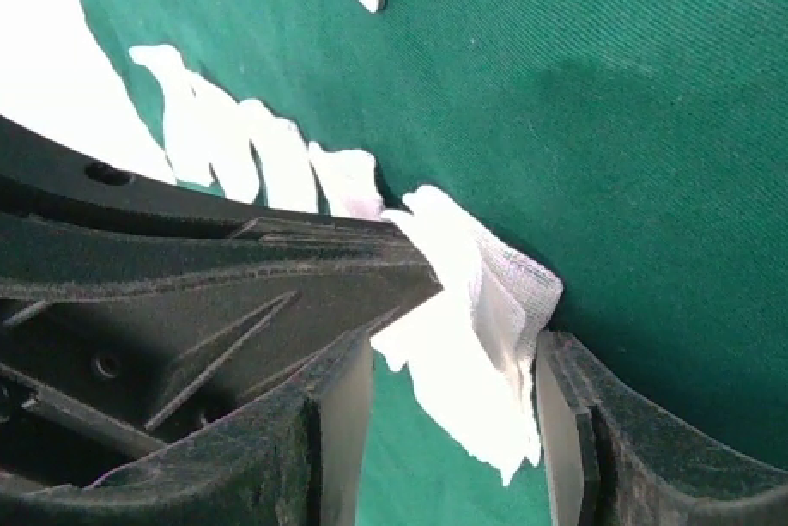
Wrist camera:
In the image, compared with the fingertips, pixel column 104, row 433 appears lower.
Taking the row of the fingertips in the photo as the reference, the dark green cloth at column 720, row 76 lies above it.
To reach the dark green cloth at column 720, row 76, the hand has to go right.
